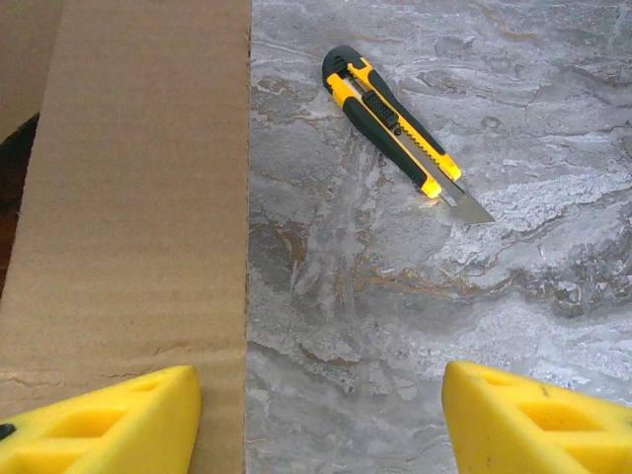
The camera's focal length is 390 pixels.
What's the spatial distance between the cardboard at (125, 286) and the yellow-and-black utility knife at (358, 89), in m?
0.250 m
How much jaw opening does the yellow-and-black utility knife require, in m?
0.034 m
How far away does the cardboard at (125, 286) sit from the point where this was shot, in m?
0.099 m
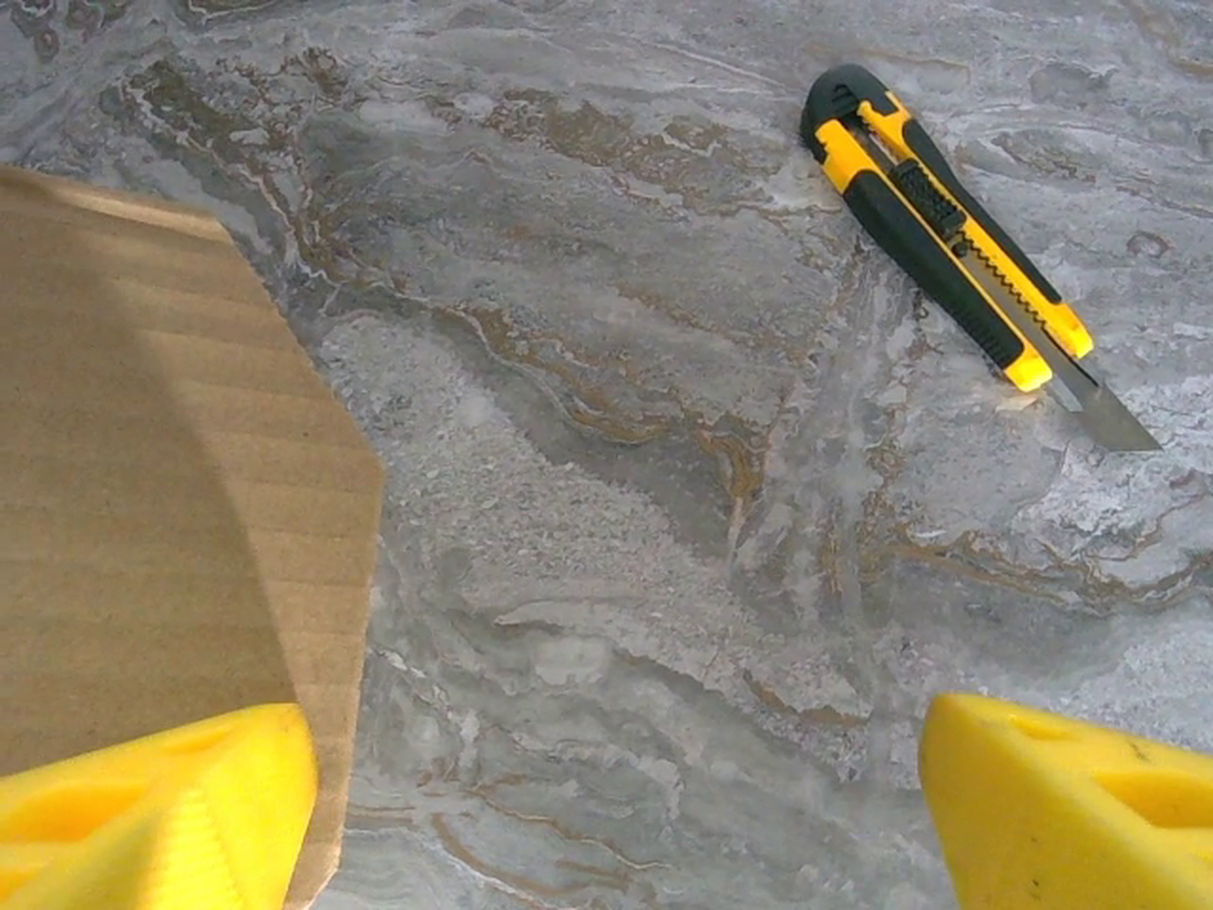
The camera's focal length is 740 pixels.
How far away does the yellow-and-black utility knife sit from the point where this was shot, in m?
0.275 m
